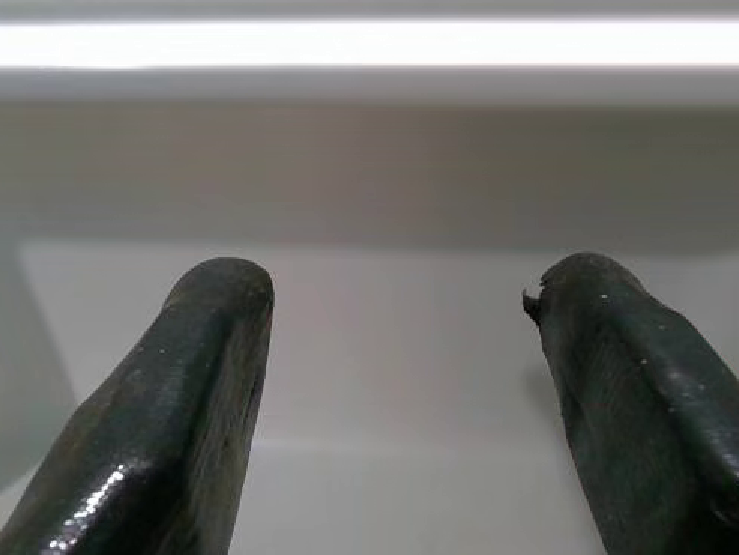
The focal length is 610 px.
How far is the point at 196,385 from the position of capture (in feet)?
0.209

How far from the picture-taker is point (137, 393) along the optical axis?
2.44 inches

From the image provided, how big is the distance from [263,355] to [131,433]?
35mm

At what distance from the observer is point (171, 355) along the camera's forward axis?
0.066 meters

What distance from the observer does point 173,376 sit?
64 mm

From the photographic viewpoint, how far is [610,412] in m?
0.075

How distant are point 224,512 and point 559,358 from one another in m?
0.052

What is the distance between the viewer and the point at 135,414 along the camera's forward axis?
0.060 m

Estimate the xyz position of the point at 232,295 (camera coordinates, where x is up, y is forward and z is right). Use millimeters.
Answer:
(-2, 81, -18)

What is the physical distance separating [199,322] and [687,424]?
0.054 m

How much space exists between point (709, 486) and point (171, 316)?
0.061 meters

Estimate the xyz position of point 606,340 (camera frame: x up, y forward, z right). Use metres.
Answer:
(-0.008, 0.075, 0.029)

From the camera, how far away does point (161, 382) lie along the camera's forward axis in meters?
0.063

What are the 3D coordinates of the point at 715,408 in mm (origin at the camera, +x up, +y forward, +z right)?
(-13, 61, 35)

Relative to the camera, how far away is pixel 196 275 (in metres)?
0.087

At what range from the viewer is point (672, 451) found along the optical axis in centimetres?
6.2

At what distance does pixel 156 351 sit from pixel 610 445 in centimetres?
5.6

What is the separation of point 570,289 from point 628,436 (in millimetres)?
24
